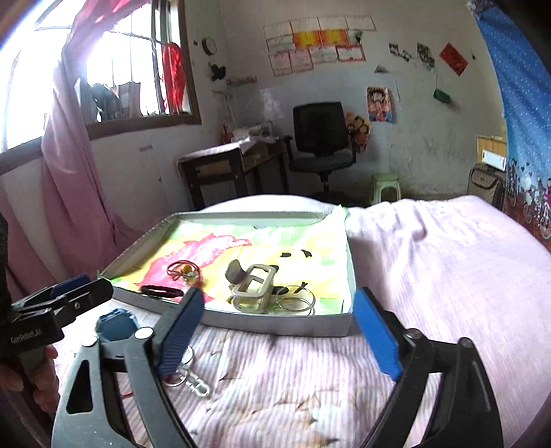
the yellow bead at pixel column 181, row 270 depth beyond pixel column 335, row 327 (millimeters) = 88
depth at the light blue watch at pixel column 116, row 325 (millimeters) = 163
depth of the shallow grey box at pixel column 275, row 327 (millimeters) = 186
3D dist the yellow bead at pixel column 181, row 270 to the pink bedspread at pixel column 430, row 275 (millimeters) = 348
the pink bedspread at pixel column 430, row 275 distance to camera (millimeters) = 239
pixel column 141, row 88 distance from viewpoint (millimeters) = 716
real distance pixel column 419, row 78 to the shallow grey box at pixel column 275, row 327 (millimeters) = 2443
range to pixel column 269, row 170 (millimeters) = 2103
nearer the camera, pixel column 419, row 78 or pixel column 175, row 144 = pixel column 175, row 144
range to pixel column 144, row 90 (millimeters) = 853
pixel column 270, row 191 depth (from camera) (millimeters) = 2207
